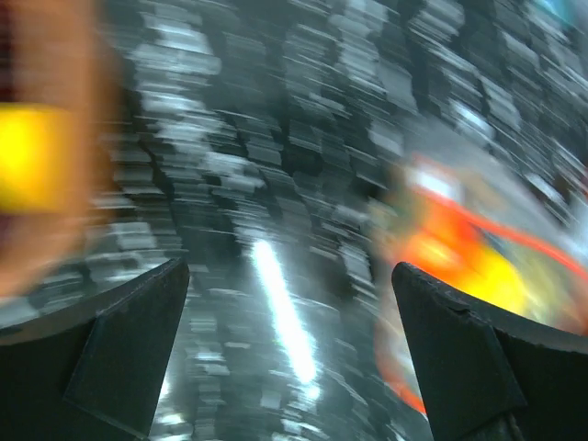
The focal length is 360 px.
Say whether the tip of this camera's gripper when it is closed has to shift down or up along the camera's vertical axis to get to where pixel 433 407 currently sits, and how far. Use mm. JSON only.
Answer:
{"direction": "down", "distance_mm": 37}

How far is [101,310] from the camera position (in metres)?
0.09

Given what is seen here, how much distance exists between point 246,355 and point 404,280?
0.29m

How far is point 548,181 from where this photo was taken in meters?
0.49

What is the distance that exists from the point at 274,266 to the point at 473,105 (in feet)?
1.08

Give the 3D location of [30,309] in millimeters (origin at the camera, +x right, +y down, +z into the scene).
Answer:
(-250, 81, 335)

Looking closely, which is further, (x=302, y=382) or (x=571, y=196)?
(x=571, y=196)

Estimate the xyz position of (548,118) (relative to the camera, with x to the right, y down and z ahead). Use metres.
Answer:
(0.349, -0.146, 0.489)

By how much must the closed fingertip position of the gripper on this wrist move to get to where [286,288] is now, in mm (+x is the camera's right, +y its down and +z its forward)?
(-8, 51, 246)

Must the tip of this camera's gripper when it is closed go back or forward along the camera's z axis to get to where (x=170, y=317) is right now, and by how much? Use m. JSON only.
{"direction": "back", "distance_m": 0.019}

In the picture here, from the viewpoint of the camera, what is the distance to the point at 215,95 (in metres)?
0.38

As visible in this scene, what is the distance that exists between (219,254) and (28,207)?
179 mm

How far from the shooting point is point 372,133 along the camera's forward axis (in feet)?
1.39

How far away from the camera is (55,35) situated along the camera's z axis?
286 millimetres

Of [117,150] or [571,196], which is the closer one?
[117,150]

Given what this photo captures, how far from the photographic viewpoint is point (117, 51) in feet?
1.17

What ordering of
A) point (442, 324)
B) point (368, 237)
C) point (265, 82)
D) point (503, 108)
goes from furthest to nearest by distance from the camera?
point (503, 108) > point (368, 237) > point (265, 82) > point (442, 324)

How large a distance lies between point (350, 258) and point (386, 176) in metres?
0.11

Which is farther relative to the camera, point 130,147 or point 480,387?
point 130,147

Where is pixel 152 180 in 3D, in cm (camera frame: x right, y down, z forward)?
(-14.5, -4.4, 36.3)

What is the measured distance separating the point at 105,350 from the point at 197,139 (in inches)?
12.53

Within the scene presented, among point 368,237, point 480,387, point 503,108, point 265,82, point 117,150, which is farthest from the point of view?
point 503,108

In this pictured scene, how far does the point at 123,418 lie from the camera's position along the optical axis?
0.10 meters

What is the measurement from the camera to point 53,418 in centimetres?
7.1

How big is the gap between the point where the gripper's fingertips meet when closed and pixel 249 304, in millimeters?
250

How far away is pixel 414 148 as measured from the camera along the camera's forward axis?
1.436 ft

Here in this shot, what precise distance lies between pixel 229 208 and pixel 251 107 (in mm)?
112
